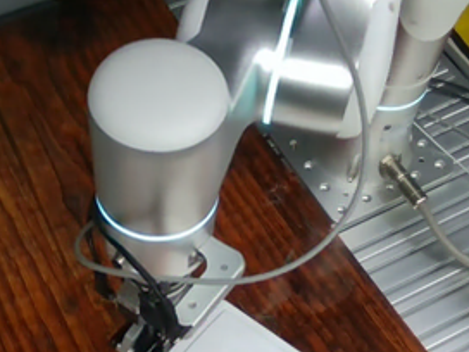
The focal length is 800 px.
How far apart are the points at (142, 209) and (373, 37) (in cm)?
21.0
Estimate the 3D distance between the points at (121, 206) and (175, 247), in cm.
6.6
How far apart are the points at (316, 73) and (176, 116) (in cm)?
15.1
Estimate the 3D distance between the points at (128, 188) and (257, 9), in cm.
16.6
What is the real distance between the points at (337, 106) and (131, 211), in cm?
17.4
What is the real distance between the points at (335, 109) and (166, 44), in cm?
16.5
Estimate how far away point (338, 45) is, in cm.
58.2
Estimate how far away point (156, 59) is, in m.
0.490
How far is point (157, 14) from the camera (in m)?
0.509
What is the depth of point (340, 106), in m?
0.597
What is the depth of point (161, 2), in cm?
51.9
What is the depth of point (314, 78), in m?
0.589
